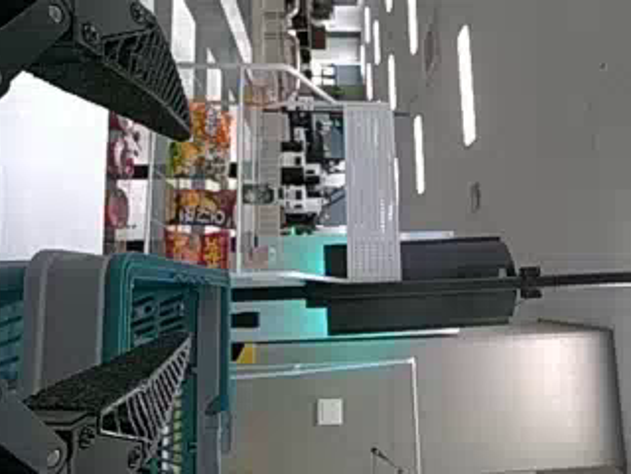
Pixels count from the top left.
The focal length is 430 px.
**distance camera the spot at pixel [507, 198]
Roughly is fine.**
353 cm.

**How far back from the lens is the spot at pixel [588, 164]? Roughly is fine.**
246 cm.

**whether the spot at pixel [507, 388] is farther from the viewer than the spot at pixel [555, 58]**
No.

